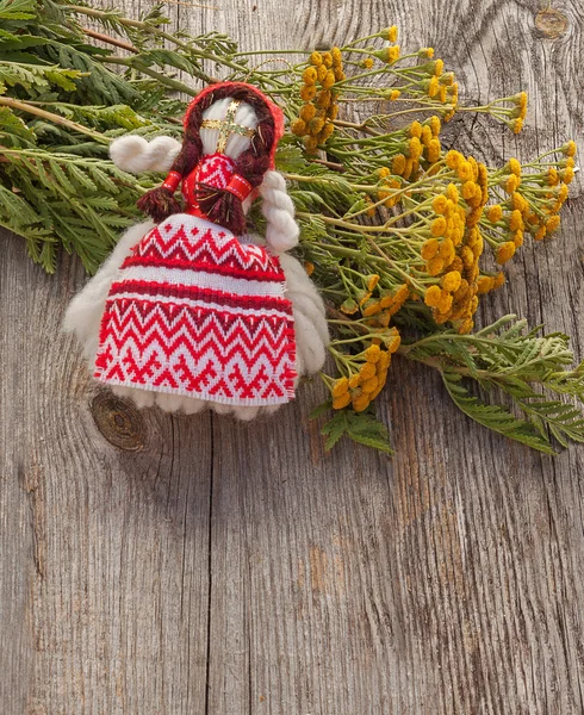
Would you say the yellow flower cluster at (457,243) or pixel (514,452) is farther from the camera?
Pixel (514,452).
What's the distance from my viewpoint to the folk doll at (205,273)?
56.7 centimeters.
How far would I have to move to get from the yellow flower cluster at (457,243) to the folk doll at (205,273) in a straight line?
11.0 centimeters.
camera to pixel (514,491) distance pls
64.0 centimeters.
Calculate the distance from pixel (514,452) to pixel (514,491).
2.0 centimeters.
